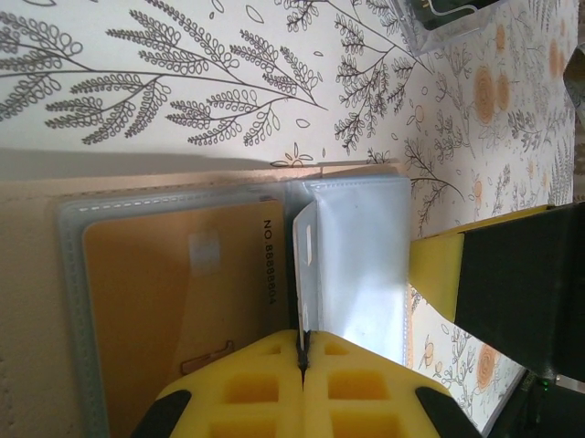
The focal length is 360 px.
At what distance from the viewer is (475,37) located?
0.230 m

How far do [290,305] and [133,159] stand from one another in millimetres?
67

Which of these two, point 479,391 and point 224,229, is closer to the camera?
point 224,229

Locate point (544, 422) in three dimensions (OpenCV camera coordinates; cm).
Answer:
(23.2, 19.0, 32.9)

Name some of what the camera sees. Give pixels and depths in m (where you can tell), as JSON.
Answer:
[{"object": "orange-tan credit card", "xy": [175, 301], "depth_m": 0.093}, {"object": "thin clear sleeve page", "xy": [305, 265]}]

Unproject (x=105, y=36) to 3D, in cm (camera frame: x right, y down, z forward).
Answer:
(-4.4, -4.2, 8.1)

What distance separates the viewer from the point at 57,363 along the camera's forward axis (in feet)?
0.254

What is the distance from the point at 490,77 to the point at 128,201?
0.865 feet

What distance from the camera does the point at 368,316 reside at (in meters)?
0.147

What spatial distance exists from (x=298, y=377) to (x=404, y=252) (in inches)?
4.22

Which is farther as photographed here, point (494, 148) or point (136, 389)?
point (494, 148)

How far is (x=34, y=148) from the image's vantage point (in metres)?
0.073

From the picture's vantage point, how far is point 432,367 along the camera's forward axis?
209 millimetres

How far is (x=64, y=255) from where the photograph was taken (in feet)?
0.254

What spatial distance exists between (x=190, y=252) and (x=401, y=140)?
12.0 centimetres

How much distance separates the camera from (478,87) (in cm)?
23.8

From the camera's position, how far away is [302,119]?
126mm

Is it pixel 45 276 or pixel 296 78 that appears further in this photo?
pixel 296 78
